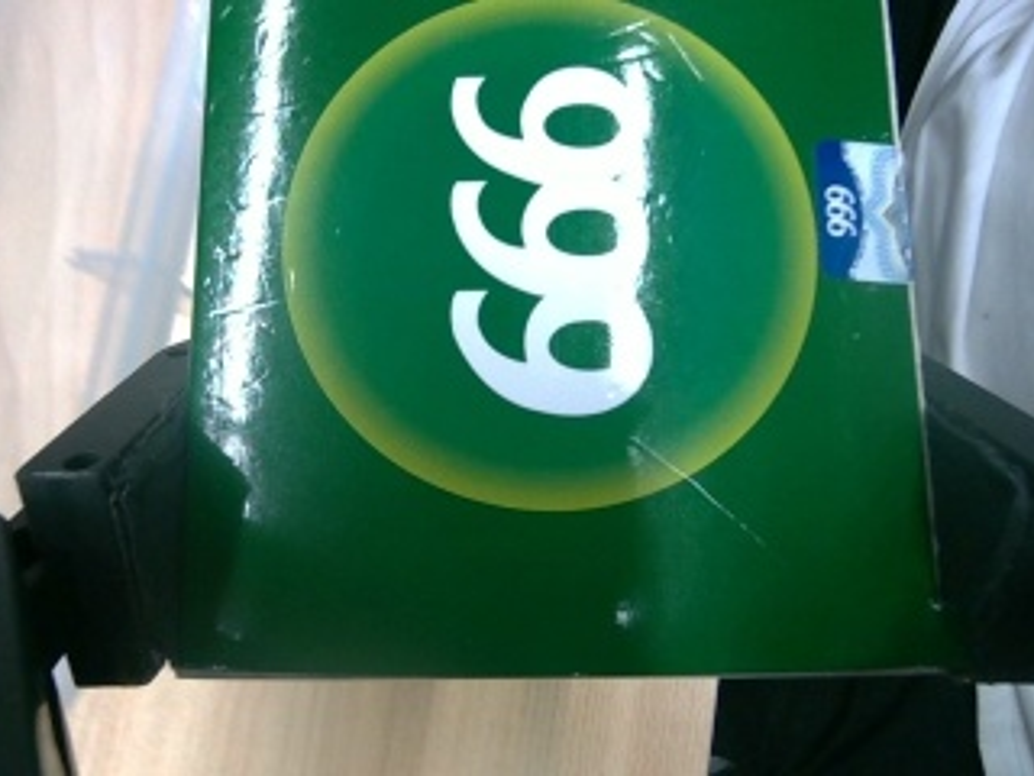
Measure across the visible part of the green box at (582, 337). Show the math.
Real span ≈ 8.0 cm
Opposite edges: (195, 337), (912, 337)
Span in pixels = 912 - 195 = 717 px
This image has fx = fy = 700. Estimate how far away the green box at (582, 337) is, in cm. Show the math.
Distance from the camera = focal length * real span / span in pixels = 700 * 8.0 / 717 = 7.8 cm
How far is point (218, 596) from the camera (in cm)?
7.4
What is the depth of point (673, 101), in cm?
8.1
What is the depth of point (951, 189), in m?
0.257
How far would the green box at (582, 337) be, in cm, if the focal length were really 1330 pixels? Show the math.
Distance from the camera = focal length * real span / span in pixels = 1330 * 8.0 / 717 = 14.8 cm
